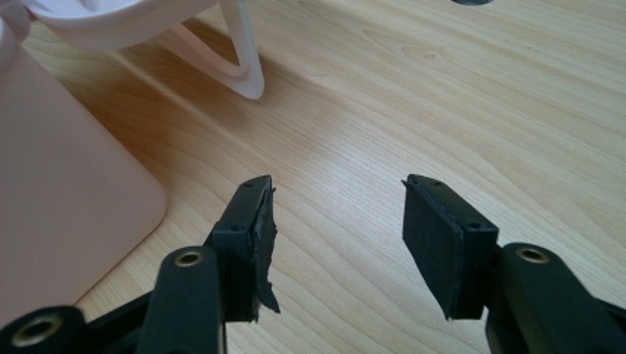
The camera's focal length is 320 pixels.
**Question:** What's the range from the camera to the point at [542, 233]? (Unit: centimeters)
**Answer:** Around 18 centimeters.

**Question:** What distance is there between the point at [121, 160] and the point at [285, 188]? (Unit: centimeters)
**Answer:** Around 9 centimeters.

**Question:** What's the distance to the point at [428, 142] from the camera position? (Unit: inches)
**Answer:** Around 9 inches.

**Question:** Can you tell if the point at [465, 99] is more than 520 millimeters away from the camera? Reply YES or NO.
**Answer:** NO.

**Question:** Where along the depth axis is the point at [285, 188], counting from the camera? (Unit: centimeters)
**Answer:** Around 21 centimeters.

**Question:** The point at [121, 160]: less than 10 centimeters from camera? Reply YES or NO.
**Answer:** NO.

